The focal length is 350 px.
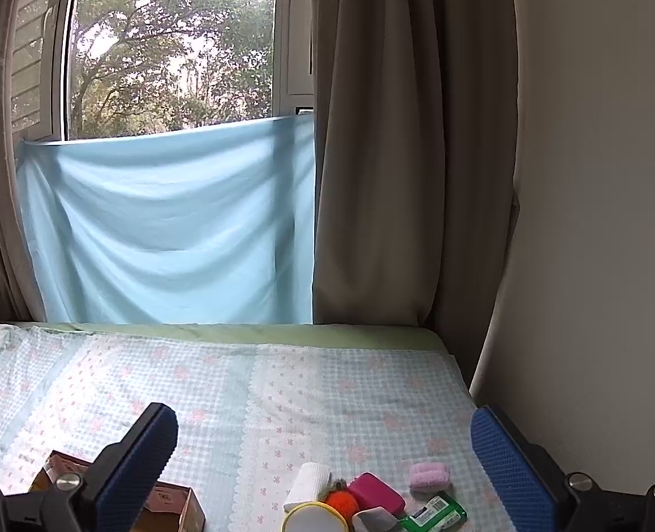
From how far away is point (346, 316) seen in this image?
1062mm

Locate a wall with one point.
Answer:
[633, 205]

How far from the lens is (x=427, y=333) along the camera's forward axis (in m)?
1.010

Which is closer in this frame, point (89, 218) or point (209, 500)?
point (209, 500)

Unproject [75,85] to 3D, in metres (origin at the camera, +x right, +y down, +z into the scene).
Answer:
(-0.922, -0.711, 0.910)

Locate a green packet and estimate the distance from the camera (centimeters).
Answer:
(435, 520), 43.0 centimeters

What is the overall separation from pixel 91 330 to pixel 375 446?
95.6 centimetres

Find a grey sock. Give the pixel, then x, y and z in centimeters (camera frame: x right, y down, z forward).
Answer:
(371,526), at (7.3, 40.9, 43.6)

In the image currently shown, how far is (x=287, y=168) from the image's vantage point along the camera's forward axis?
109.1 cm

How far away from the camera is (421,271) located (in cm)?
97.2

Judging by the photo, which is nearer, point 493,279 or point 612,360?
point 612,360

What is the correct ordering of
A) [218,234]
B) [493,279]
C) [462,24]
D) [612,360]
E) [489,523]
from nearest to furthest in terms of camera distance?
[489,523]
[612,360]
[462,24]
[493,279]
[218,234]

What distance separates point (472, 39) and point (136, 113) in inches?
42.45

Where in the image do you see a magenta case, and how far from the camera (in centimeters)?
[377, 492], 48.8 centimeters

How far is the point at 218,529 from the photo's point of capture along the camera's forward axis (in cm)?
43.7

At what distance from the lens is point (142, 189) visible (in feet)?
3.480

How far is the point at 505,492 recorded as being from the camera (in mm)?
80

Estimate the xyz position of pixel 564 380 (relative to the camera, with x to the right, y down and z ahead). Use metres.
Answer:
(0.556, 0.247, 0.639)

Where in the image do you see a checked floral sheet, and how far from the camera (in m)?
(265,403), 0.728 m

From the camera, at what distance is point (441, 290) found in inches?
40.38

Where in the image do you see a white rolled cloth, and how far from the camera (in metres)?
(308, 485), 0.520 metres

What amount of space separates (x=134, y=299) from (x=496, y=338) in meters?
1.301

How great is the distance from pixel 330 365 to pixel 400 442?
28.9cm
